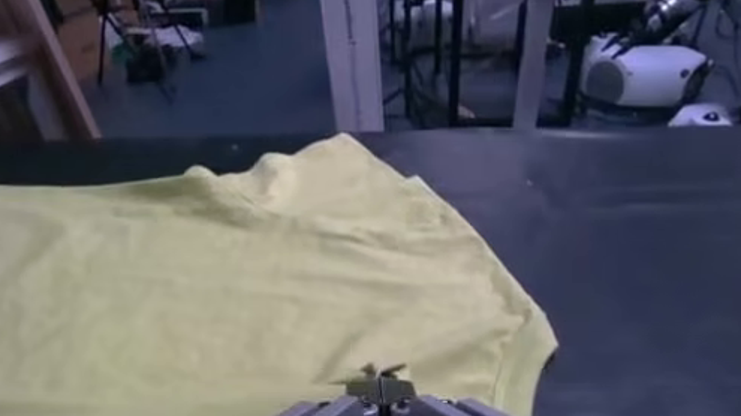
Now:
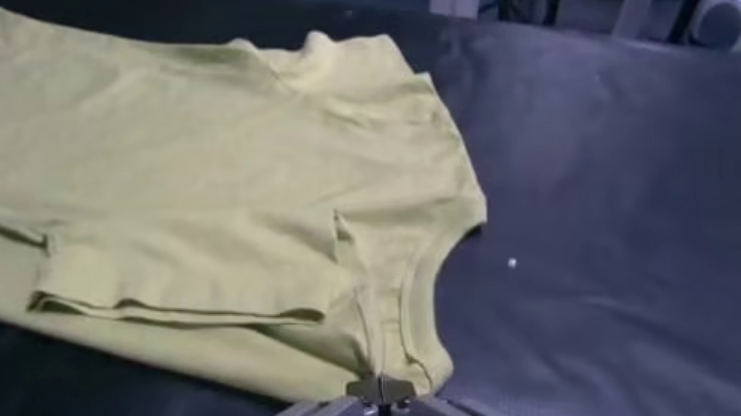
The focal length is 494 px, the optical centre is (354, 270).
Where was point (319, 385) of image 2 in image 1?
out of view
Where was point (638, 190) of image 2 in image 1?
[623, 329]
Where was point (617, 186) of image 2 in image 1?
[596, 328]
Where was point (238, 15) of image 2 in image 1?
[106, 168]
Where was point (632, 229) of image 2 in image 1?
[637, 396]
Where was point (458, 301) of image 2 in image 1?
out of view
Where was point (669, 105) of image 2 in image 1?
[618, 200]
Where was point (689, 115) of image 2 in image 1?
[644, 210]
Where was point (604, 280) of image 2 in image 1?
out of view
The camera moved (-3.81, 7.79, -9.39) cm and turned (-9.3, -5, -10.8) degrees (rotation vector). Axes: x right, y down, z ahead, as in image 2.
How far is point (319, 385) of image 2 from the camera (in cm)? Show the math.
In image 1: out of view, so can't triangulate
Estimated depth ≈ 26.5 cm
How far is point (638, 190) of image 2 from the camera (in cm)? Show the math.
In image 1: (623, 329)
Lens distortion: small
Without the rotation = (623, 329) rotated by (9.3, 5, 10.8) degrees = (668, 305)
Shift in y = 305 − 190 = 115 px
Pixels from centre = 305 − 270 = 35 px
Depth = (focal length × move down − pixels from centre × move ahead) / shift = (494 × 7.79 − 35 × (-9.39)) / 115 = (3848.26 − (-328.65)) / 115 = 4176.91 / 115 = 36.3 cm
